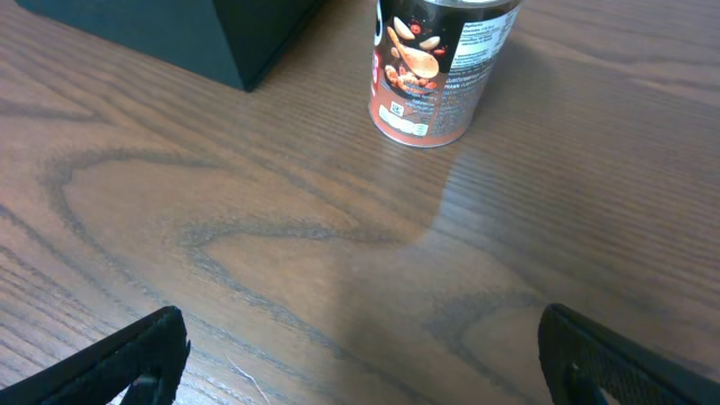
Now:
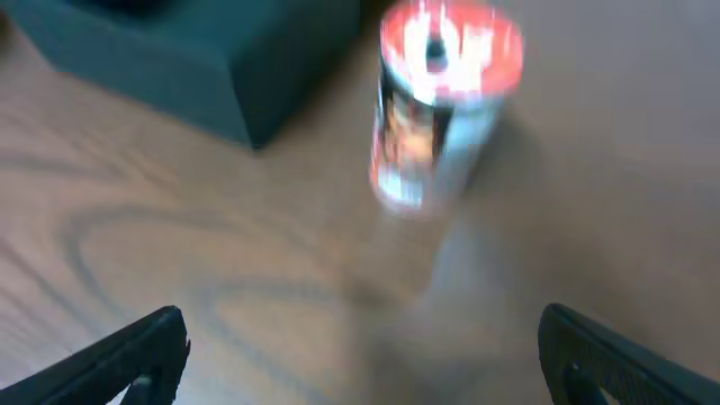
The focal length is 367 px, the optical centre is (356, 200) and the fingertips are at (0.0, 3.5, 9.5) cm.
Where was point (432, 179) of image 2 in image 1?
[439, 103]
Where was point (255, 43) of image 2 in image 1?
out of view
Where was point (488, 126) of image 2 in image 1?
[505, 30]
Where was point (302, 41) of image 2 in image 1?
out of view
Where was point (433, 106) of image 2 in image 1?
[443, 5]
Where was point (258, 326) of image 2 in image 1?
[257, 270]
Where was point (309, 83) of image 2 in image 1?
[302, 14]
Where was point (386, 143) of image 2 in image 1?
[386, 65]
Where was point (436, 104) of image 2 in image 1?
[445, 3]
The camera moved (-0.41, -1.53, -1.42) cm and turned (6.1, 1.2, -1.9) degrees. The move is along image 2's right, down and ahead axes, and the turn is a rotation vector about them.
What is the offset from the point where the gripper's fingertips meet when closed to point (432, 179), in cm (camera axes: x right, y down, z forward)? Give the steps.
In image 1: (439, 103)
Lens distortion: small
Corrected for the turn = (439, 103) rotated by (-6.1, -1.2, 1.9) degrees = (432, 147)
Parallax in y = 147 - 179 = -32 px
Pixels from centre = 147 - 200 = -53 px
Depth = (focal length * move down - pixels from centre * move ahead) / parallax = (367 * (-1.53) - (-53) * (-1.42)) / (-32) = (-561.51 - 75.26) / (-32) = -636.77 / (-32) = 19.9 cm
Right of the camera = (x - centre x) * depth / focal length = (432 - 356) * 19.9 / 367 = 4.1 cm
Down from the camera = (y - centre y) * depth / focal length = (179 - 200) * 19.9 / 367 = -1.1 cm
From the fingertips = (right, down, depth) - fingertips = (4.1, -1.1, 19.9) - (0.0, 3.5, 9.5) = (4.1, -4.6, 10.4) cm
Would the fingertips close on that exact spot? no
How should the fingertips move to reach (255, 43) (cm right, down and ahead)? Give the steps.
In image 1: out of view, so can't triangulate
Depth by eye: about 20.3 cm
Right of the camera = (x - centre x) * depth / focal length = (255 - 356) * 20.3 / 367 = -5.6 cm
Down from the camera = (y - centre y) * depth / focal length = (43 - 200) * 20.3 / 367 = -8.7 cm
From the fingertips = (right, down, depth) - fingertips = (-5.6, -8.7, 20.3) - (0.0, 3.5, 9.5) = (-5.6, -12.2, 10.8) cm
Would the fingertips close on that exact spot? no
